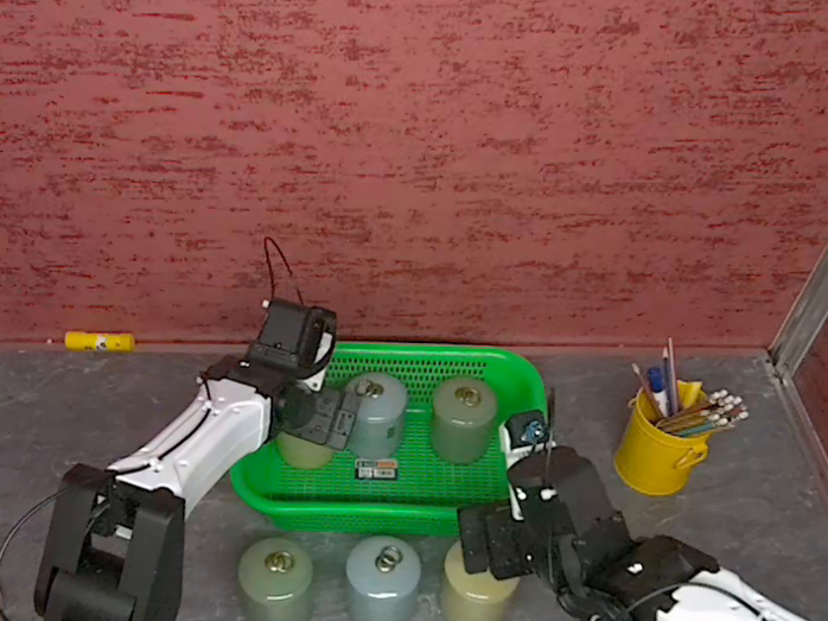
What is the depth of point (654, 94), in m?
0.96
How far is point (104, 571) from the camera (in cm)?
63.4
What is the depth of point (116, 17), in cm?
89.4
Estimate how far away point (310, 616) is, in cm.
96.1
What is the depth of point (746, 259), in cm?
115.3
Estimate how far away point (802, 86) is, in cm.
96.1
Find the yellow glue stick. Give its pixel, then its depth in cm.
(106, 341), 124.6 cm
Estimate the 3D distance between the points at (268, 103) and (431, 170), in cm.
21.0
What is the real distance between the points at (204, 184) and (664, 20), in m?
0.55
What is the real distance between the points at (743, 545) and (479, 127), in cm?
58.9
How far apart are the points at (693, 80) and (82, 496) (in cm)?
79.3
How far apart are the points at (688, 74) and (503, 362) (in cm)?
38.2
